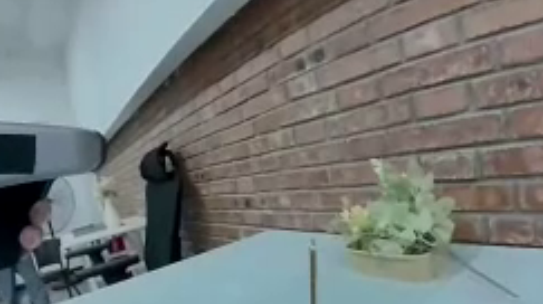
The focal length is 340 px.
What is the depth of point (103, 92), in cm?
195.9
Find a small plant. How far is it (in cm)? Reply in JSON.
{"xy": [407, 222], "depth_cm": 50.2}
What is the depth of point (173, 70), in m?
1.27
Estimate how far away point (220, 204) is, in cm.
130.0
